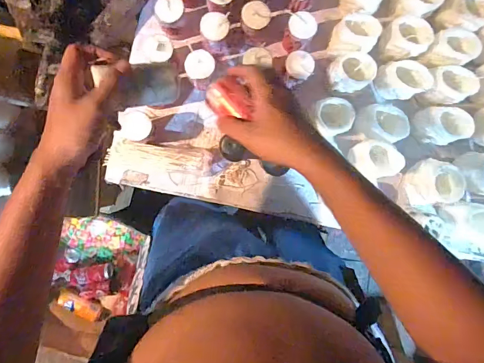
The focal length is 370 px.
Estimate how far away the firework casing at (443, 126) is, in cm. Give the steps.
Endpoints: (411, 126), (474, 126)
Actual size ≈ 11.7 cm
Size in the image = 474 - 411 = 63 px
Depth = focal length × actual size / size in the image = 370 × 11.7 / 63 = 68.7 cm
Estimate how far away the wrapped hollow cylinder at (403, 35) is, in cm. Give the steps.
Endpoints: (379, 39), (434, 39)
Actual size ≈ 10.4 cm
Size in the image = 434 - 379 = 55 px
Depth = focal length × actual size / size in the image = 370 × 10.4 / 55 = 70.0 cm
